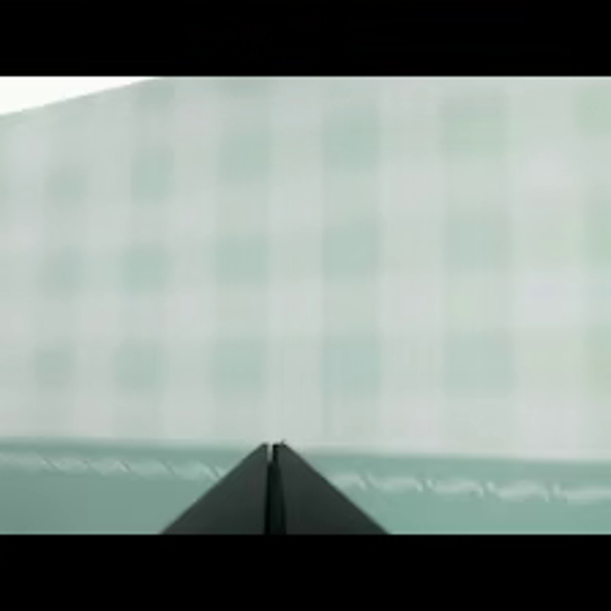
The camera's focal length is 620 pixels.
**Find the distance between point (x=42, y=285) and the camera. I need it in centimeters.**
Around 53.3cm

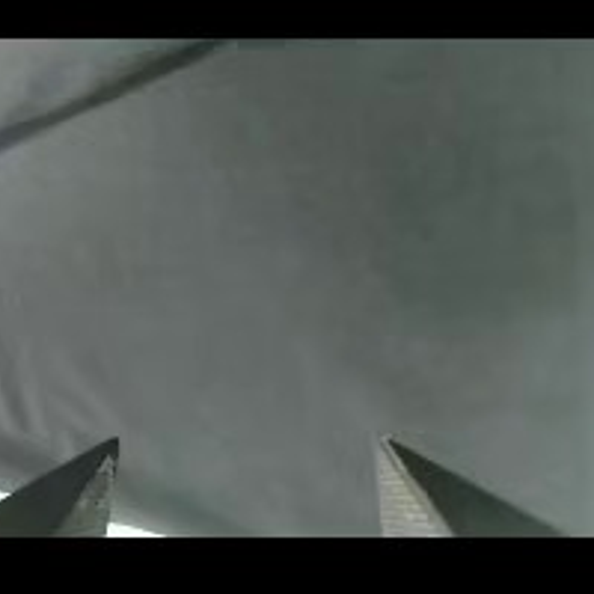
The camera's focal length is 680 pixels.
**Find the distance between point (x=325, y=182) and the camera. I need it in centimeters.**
Around 23.0cm

